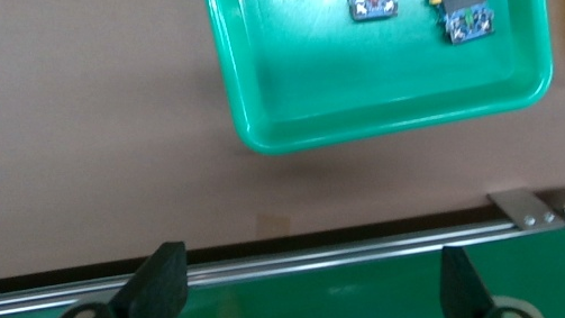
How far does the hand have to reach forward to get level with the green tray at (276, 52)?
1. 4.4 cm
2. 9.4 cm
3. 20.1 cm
3. 20.1 cm
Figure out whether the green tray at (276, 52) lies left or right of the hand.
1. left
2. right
1. left
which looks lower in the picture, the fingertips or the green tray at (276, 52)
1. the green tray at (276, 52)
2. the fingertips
2. the fingertips
